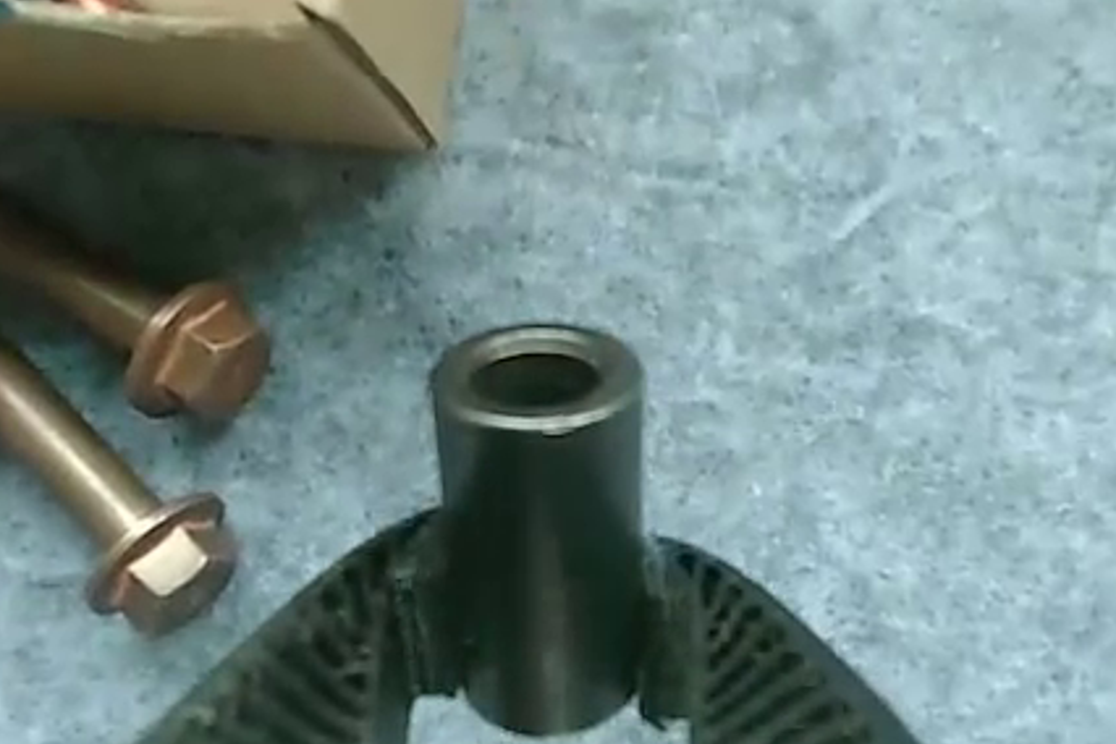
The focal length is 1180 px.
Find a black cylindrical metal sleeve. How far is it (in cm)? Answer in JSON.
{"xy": [533, 449], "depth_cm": 10.1}
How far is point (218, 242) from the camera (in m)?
0.169
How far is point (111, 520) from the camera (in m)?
0.153
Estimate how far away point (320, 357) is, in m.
0.166
